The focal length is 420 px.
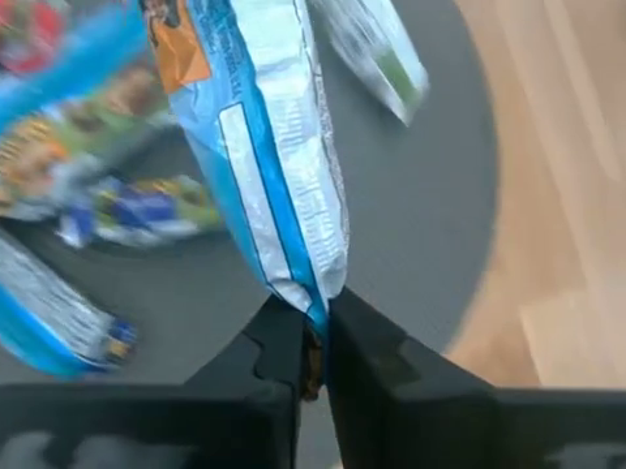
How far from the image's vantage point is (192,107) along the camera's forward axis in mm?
76

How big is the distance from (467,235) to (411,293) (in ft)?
0.151

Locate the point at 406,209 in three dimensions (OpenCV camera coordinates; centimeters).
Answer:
(4.9, -1.3, 23.0)

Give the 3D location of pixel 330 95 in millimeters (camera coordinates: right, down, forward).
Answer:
(9, -74, 227)

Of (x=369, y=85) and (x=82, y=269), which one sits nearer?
(x=82, y=269)

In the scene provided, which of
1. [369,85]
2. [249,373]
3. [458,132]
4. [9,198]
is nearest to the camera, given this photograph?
[249,373]

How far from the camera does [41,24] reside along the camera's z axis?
0.173 metres

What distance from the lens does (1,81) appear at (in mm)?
171

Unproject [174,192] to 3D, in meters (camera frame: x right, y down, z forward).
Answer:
(-0.062, -0.019, 0.184)

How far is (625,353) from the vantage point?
25.2cm

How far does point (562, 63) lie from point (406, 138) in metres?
0.116

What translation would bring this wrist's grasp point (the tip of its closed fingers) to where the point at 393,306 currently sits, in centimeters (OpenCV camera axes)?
(4.1, 1.8, 11.2)

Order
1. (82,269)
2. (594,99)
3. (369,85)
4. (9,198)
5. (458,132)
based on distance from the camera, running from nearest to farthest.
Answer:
(9,198) → (82,269) → (369,85) → (458,132) → (594,99)

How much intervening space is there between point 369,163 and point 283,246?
15.7cm

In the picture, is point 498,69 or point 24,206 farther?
point 498,69

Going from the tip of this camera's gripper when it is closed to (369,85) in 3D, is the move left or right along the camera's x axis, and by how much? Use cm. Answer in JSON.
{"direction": "right", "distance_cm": 2.9}

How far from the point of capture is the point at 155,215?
0.178 meters

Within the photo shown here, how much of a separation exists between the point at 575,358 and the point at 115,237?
24.8 cm

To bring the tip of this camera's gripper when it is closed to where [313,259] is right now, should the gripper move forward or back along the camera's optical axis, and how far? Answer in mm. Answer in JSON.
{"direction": "back", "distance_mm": 28}

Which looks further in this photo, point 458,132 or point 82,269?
point 458,132

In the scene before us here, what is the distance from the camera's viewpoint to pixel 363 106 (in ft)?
0.759

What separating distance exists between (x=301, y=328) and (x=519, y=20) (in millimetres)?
267

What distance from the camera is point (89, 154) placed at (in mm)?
172

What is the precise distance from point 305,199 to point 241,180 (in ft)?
0.040

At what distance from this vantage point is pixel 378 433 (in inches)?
2.47

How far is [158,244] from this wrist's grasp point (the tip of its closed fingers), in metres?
0.114

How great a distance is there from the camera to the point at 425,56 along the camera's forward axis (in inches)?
9.62
